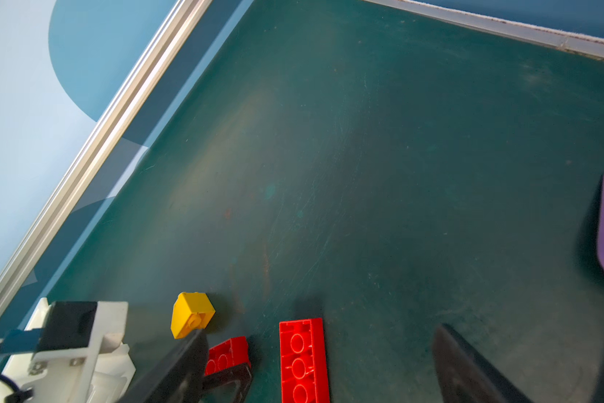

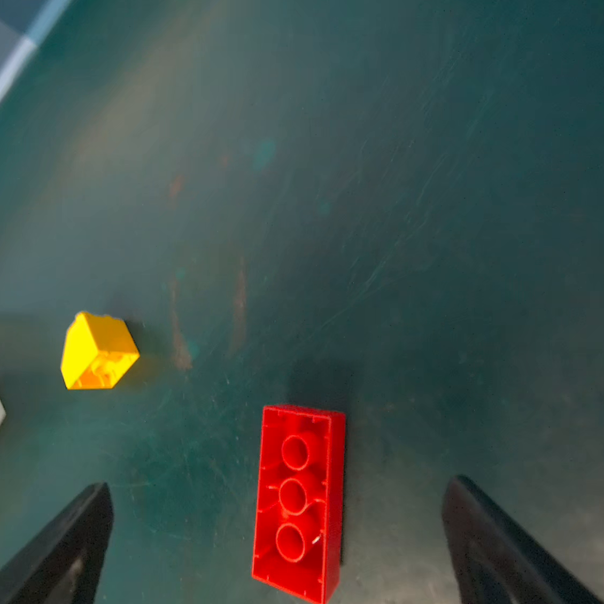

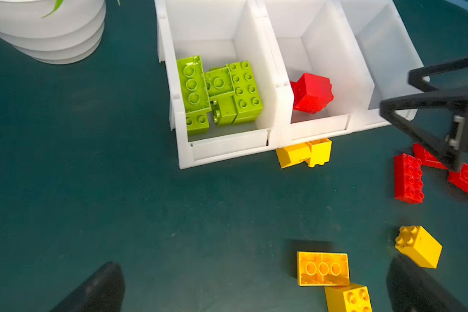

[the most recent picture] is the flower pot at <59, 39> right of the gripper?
No
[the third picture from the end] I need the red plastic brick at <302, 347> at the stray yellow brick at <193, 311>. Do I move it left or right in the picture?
Left
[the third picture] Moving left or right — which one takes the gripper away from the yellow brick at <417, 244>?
Left
